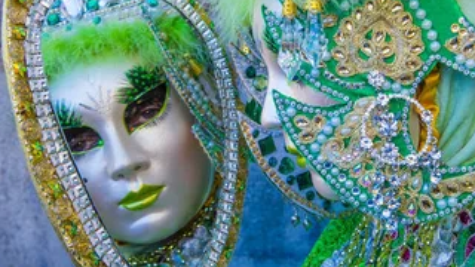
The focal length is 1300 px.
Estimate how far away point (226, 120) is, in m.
1.274
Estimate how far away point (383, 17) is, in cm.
105.1
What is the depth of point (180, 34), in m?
1.246
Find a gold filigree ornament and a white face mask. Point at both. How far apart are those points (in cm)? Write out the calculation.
Gold filigree ornament: at (379, 40), depth ≈ 105.1 cm
White face mask: at (285, 88), depth ≈ 108.1 cm
Difference in the image plane ≈ 8.5 cm
Depth difference = 108.1 − 105.1 = 3.0 cm
Distance = √(difference in the image plane² + depth difference²) = √(8.5² + 3.0²) = 9.0 cm
